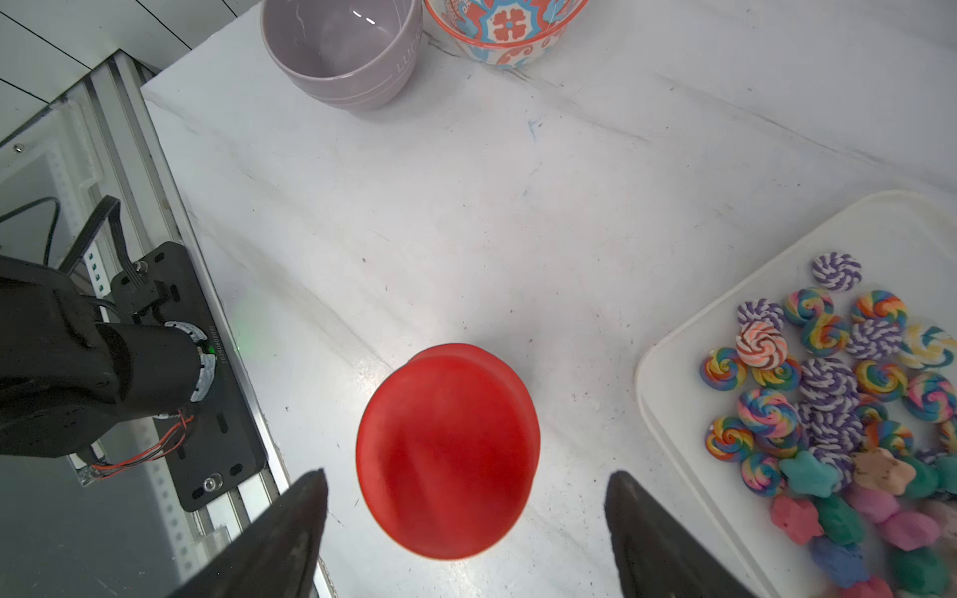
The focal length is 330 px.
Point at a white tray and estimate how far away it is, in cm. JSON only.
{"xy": [676, 412], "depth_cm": 22.2}
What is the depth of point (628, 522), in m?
0.082
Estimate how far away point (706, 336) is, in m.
0.224
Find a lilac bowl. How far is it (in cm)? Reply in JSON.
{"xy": [344, 48], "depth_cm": 27.1}
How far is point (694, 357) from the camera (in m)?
0.224
